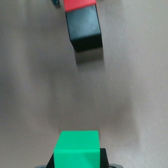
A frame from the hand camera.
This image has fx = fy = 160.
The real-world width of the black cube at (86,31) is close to 33 millimetres.
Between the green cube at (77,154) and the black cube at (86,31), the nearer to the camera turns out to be the green cube.
